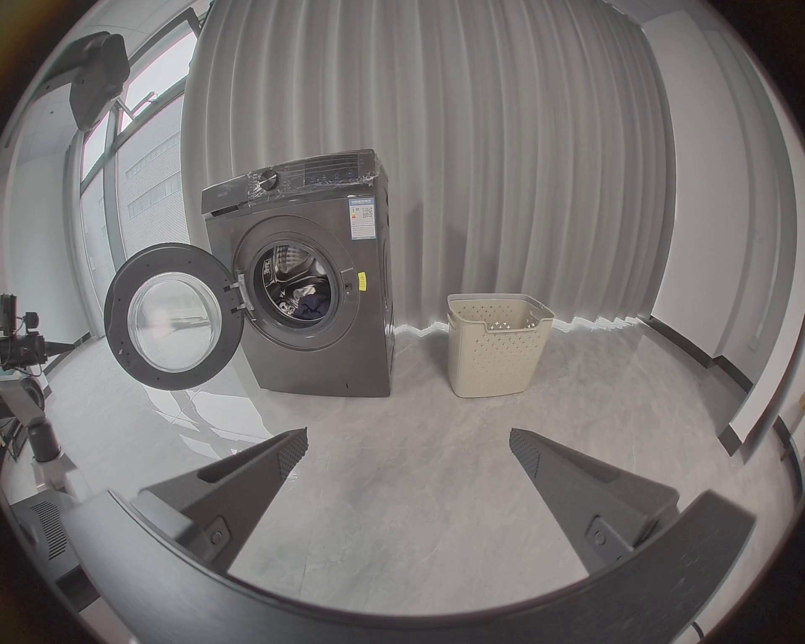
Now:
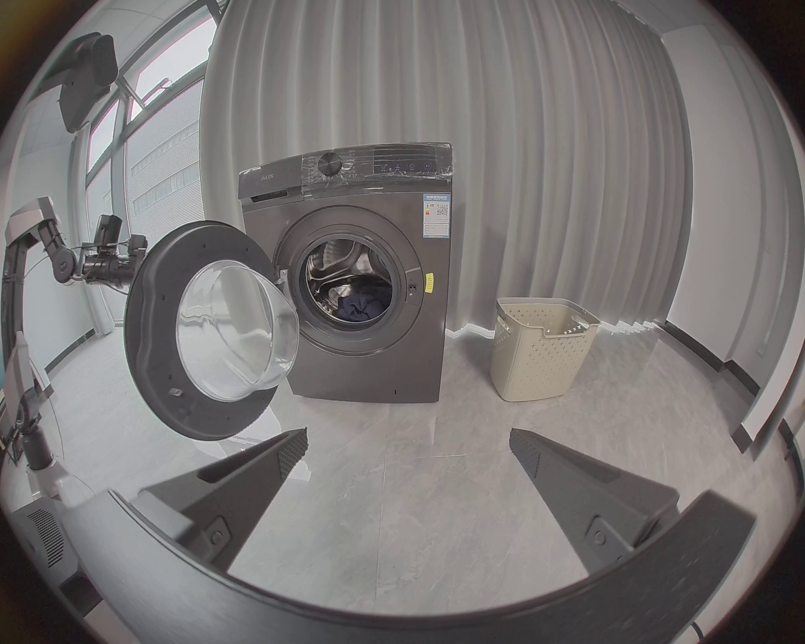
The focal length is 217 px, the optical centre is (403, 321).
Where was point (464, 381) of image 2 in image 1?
[421, 377]
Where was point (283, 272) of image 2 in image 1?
[241, 276]
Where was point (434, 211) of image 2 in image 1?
[360, 214]
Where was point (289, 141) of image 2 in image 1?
[257, 152]
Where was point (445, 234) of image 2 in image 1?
[372, 235]
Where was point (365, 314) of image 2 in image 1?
[318, 312]
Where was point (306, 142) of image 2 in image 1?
[272, 152]
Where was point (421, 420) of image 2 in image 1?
[371, 413]
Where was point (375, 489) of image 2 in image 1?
[317, 474]
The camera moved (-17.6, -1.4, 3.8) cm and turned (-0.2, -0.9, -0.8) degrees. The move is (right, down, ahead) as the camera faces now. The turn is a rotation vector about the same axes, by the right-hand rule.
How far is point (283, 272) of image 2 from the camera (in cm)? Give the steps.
Same point in image 1: (241, 276)
Lens distortion: too large to triangulate
Depth by eye: about 58.6 cm
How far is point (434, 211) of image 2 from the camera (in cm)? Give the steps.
Same point in image 1: (360, 214)
Lens distortion: too large to triangulate
Depth by eye: about 49.5 cm
